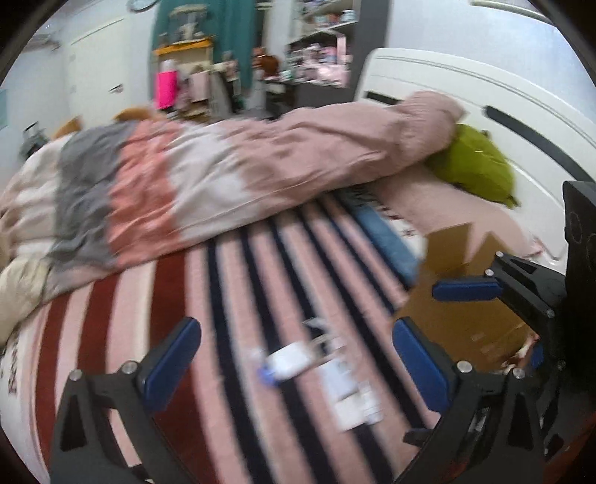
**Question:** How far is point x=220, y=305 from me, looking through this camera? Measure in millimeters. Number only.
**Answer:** 337

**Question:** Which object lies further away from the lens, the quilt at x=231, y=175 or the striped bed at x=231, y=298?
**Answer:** quilt

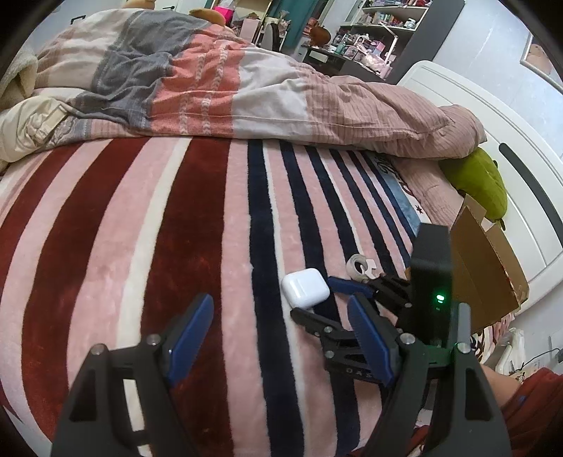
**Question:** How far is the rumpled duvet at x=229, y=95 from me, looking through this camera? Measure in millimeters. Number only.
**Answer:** 323

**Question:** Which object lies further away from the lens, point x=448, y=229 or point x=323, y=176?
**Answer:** point x=323, y=176

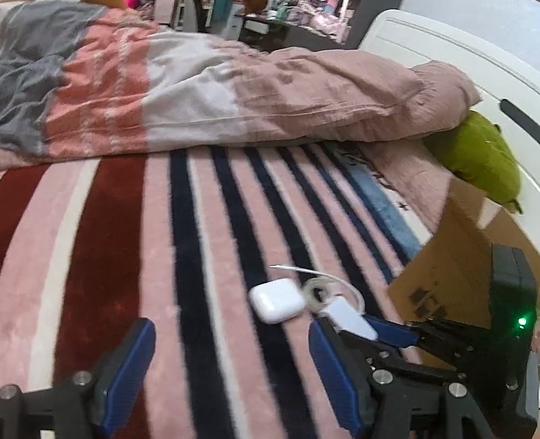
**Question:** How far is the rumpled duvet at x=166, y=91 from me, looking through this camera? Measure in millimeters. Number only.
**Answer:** 371

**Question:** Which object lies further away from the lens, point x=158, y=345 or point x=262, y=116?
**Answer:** point x=262, y=116

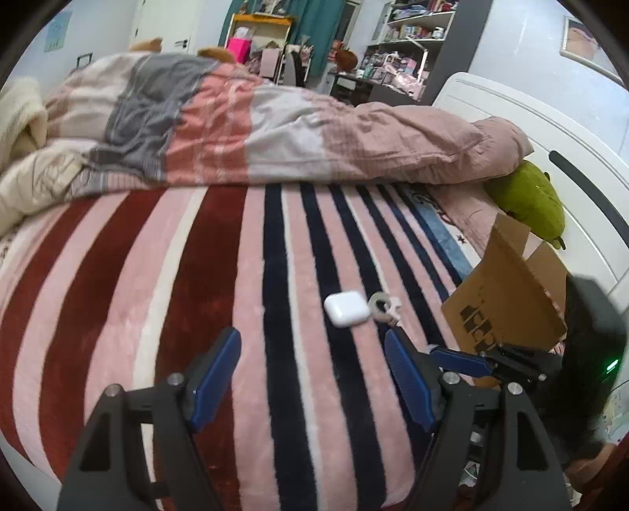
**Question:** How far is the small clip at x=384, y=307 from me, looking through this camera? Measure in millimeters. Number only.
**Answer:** 302

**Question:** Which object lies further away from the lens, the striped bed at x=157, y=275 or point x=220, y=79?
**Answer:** point x=220, y=79

